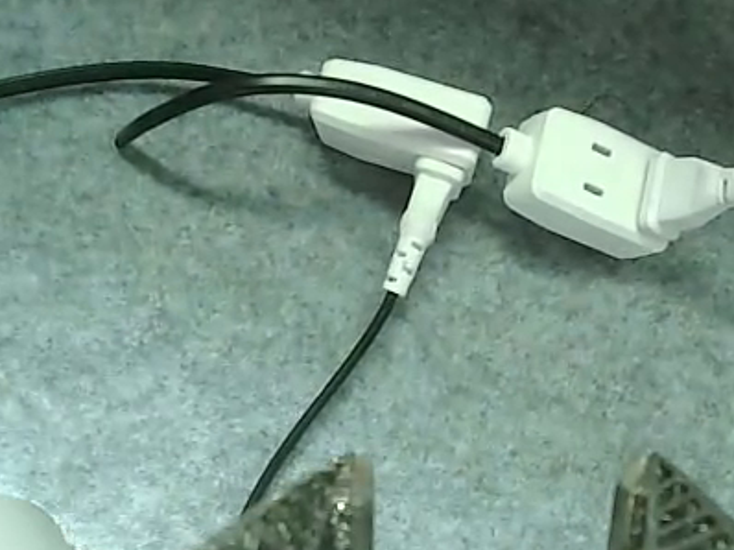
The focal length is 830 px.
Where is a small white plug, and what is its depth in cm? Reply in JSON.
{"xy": [591, 183], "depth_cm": 22.9}
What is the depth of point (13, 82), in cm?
24.3
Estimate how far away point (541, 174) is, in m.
0.22
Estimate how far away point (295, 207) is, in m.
0.25
